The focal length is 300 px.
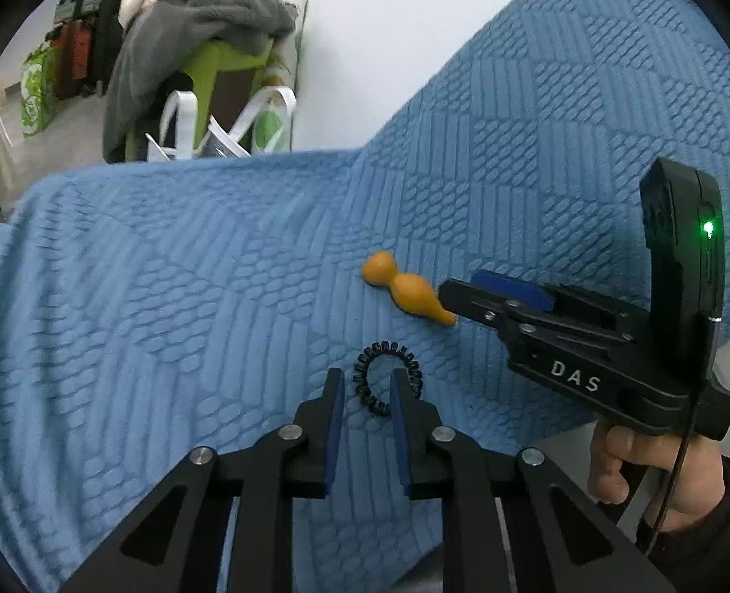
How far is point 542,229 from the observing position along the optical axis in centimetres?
19.5

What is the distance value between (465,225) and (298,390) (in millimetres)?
184

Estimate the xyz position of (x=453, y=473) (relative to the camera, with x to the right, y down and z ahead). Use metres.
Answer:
(0.022, 0.044, 0.061)

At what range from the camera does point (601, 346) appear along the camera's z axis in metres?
0.095

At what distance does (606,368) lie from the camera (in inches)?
2.91

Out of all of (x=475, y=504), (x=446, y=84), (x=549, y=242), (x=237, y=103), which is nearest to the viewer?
(x=475, y=504)

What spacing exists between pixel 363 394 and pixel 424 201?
6.80 inches

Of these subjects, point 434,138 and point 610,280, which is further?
point 434,138

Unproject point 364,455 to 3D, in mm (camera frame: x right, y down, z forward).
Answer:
(0, 94, 157)

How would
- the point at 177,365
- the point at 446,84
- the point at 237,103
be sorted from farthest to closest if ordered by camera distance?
the point at 237,103 > the point at 446,84 > the point at 177,365

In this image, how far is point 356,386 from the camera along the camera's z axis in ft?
0.587

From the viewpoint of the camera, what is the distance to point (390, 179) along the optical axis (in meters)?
0.265

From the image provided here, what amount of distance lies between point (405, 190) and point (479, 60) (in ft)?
0.502

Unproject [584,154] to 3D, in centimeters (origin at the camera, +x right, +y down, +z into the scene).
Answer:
(16.4, -10.8, 15.7)

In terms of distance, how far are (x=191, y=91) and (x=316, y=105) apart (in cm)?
27.4

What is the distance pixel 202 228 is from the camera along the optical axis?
0.180m

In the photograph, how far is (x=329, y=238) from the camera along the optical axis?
0.241m

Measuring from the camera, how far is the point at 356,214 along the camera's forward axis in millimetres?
266

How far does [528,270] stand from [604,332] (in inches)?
4.66

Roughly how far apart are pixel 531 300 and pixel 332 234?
164 mm

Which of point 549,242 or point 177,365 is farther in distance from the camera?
point 549,242

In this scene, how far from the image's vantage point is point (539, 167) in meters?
0.186

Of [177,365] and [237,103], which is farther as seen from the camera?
[237,103]
